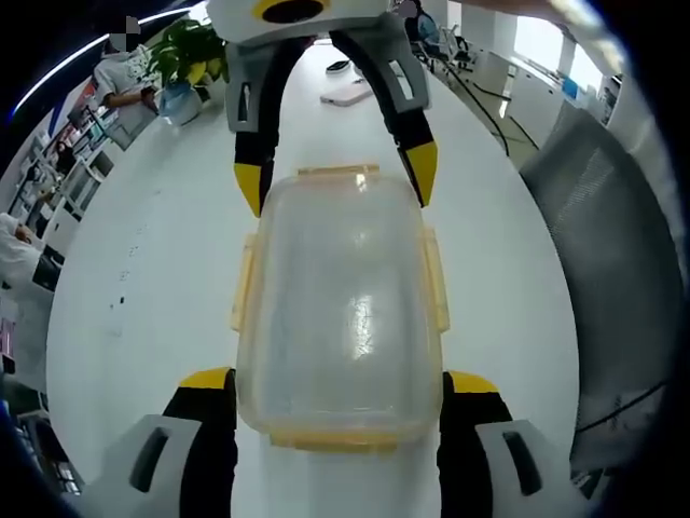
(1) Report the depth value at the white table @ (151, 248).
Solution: Roughly 247 millimetres.
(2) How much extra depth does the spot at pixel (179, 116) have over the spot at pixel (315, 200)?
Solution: Roughly 231 millimetres.
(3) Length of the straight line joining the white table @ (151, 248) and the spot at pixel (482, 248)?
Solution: Roughly 424 millimetres.
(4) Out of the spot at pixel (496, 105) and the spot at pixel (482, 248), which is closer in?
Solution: The spot at pixel (482, 248).
